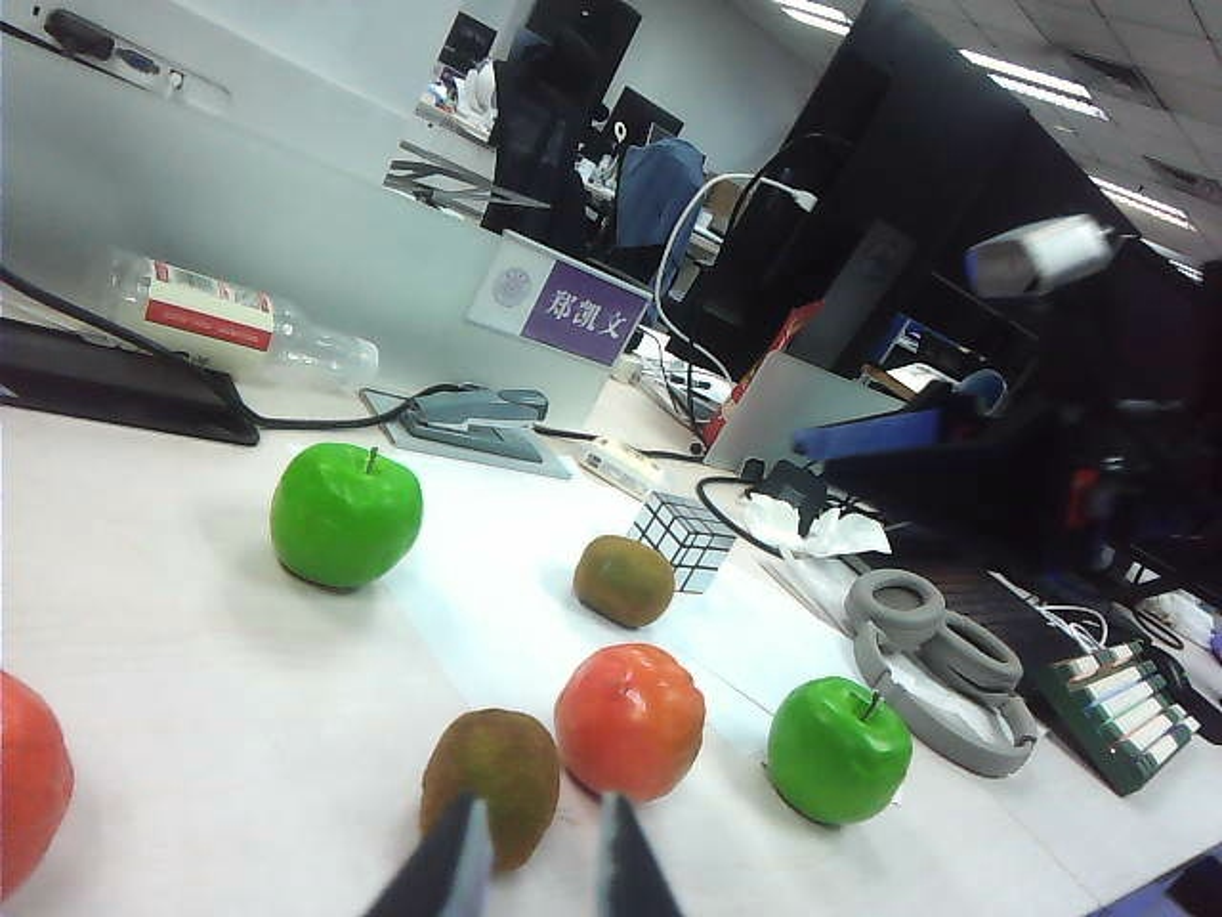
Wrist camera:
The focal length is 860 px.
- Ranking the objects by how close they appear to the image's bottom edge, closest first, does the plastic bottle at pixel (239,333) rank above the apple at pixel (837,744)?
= no
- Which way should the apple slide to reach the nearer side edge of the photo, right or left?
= right
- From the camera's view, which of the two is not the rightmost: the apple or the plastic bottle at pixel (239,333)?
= the plastic bottle
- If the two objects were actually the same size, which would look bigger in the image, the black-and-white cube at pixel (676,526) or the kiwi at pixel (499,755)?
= the kiwi
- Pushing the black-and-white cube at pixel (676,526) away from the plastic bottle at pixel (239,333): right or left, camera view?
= right
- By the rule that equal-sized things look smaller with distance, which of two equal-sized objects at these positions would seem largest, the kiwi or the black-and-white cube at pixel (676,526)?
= the kiwi
